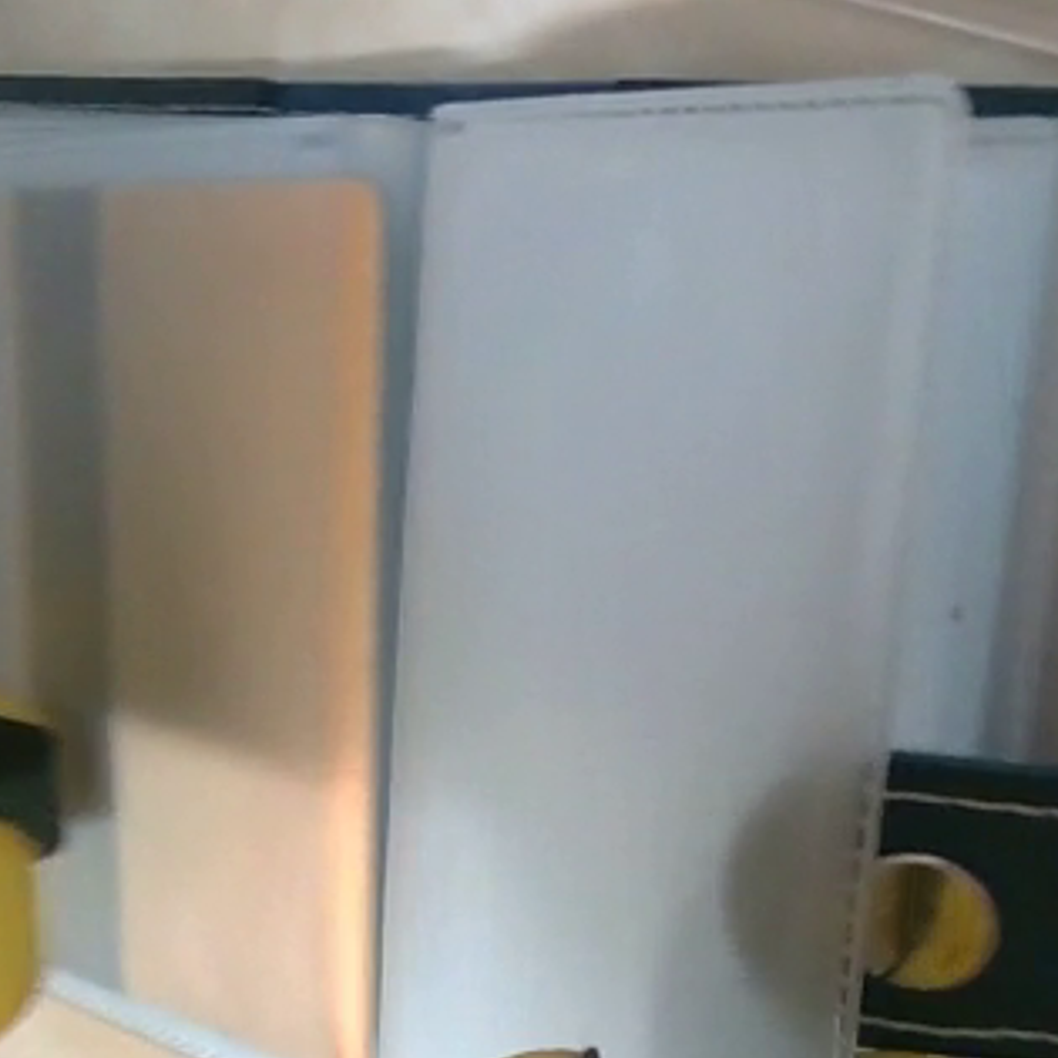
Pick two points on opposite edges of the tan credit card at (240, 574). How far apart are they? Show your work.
Real span ≈ 8.6 cm
Endpoints: (240, 183), (240, 1039)
Apparent span = 1039 − 183 = 856 px
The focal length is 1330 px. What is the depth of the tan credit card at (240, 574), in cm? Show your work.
Distance from the camera = focal length × real span / apparent span = 1330 × 8.6 / 856 = 13.4 cm
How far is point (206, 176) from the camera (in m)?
0.127
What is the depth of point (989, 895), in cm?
8.5
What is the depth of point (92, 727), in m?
0.142
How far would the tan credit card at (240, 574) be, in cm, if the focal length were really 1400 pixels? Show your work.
Distance from the camera = focal length × real span / apparent span = 1400 × 8.6 / 856 = 14.1 cm
